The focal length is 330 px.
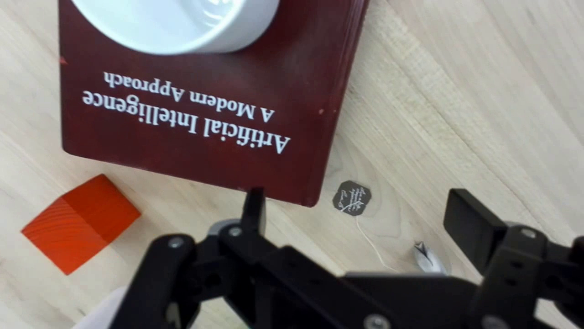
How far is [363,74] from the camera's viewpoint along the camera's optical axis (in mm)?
251

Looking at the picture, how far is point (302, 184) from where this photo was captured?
0.794 feet

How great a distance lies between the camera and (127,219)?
0.29 meters

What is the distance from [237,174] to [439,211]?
0.557ft

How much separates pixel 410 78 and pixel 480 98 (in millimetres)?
55

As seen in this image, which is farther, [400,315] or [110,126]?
[110,126]

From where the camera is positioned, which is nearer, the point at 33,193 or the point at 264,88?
the point at 264,88

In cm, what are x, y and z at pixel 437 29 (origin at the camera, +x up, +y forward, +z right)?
(9.7, 23.8, 10.2)

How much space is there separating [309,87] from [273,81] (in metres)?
0.02

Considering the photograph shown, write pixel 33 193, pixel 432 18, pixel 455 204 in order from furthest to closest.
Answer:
pixel 33 193 → pixel 432 18 → pixel 455 204

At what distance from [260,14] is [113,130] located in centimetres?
14.5

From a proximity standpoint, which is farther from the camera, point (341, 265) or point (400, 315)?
point (341, 265)

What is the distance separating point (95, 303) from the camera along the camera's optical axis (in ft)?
1.11

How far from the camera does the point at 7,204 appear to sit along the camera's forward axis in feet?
1.02

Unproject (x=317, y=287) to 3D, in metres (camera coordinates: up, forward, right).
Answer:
(-0.030, 0.083, 0.006)

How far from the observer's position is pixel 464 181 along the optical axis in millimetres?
271

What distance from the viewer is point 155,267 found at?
0.10 meters

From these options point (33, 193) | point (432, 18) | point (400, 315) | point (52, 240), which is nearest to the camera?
point (400, 315)

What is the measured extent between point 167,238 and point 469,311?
0.09 meters

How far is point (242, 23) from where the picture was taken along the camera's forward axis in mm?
143

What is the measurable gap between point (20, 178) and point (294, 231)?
25.1 centimetres

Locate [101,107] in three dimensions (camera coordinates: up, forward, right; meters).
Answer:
(0.041, 0.237, -0.136)

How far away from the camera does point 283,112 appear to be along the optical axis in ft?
0.75
